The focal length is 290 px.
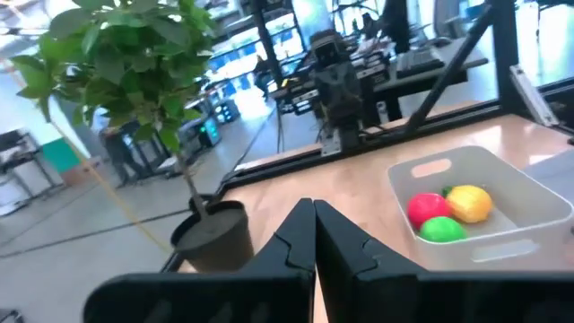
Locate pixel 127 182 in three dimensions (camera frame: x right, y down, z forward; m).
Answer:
(-2.500, 0.282, 4.468)

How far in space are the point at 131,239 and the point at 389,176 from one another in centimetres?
297.4

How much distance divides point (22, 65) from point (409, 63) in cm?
106.8

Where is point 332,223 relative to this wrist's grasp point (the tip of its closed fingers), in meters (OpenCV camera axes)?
(0.002, -0.002, -0.026)

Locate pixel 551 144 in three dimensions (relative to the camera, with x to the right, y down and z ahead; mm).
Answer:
(445, -35, 489)

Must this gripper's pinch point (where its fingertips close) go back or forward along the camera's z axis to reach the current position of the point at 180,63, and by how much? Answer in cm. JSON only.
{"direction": "forward", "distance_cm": 20.6}

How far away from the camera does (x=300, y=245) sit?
70 millimetres

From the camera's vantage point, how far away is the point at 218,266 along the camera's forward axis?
0.41 m

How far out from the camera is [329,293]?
3.20 inches

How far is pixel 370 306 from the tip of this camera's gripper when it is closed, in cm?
5.7

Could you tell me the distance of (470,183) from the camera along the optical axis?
0.43 metres

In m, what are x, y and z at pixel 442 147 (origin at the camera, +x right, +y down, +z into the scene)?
(0.326, -0.036, 0.614)

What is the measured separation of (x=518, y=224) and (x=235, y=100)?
4.86 metres

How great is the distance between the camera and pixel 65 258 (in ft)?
9.51

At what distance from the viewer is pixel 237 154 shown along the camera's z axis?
11.961 feet

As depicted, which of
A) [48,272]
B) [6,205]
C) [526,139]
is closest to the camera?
[526,139]

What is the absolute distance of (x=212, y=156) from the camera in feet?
13.18

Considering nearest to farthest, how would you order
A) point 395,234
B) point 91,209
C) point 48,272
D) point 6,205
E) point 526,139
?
point 395,234 < point 526,139 < point 48,272 < point 91,209 < point 6,205

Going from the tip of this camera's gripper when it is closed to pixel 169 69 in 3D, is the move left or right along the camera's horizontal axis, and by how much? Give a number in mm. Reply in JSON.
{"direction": "left", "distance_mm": 138}

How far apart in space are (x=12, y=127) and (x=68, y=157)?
2.944ft

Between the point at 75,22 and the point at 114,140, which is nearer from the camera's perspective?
the point at 75,22

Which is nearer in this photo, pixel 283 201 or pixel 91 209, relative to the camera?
pixel 283 201

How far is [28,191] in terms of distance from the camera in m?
5.05

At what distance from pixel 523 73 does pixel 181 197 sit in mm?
3196

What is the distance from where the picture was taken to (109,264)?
2481 mm

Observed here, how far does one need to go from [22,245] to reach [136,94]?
4.83 meters

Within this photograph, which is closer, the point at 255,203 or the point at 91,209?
the point at 255,203
